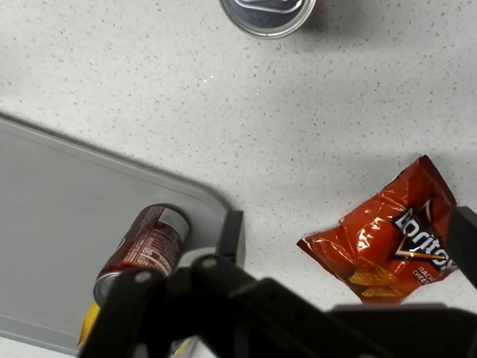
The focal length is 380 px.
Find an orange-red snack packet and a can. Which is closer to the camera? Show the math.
Orange-red snack packet: pixel (380, 251), depth ≈ 35.2 cm
Can: pixel (268, 18), depth ≈ 20.5 cm
Comparison: 20.5 < 35.2
Answer: can
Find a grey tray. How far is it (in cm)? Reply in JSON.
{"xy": [43, 197], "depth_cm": 39.2}
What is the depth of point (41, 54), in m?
0.325
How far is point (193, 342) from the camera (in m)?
0.484
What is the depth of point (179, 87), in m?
0.329
